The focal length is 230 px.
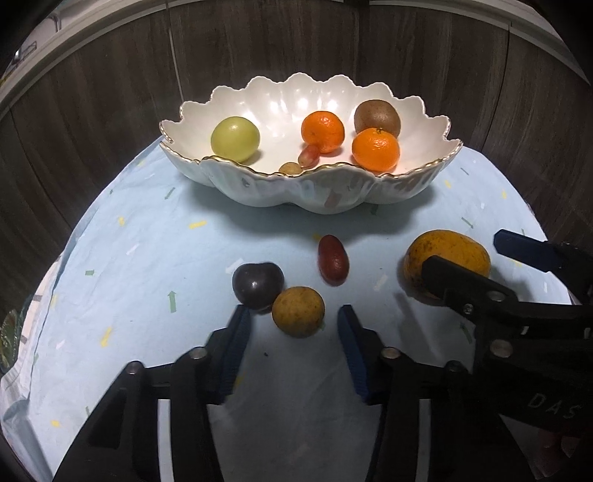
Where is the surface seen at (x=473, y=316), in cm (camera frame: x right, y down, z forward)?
(7.0, 2.5, 6.6)

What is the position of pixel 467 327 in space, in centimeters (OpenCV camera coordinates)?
(11.4, 5.0, 11.2)

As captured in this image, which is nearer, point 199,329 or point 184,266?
point 199,329

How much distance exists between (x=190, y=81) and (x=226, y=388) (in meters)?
0.501

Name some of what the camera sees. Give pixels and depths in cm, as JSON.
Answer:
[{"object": "brown longan", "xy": [297, 310], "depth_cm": 10.7}]

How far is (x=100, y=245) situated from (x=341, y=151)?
0.867 feet

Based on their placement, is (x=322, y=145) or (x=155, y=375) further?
(x=322, y=145)

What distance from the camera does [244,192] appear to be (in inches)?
5.01

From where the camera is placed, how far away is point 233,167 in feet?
0.342

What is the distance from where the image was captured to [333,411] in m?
0.092

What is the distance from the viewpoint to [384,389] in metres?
0.060

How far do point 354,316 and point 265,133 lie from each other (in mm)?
250

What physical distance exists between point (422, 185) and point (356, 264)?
69mm

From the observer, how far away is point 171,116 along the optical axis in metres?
0.361

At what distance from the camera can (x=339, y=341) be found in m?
0.117

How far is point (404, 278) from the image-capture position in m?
0.139

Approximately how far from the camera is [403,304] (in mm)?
128

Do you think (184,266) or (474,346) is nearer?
(474,346)
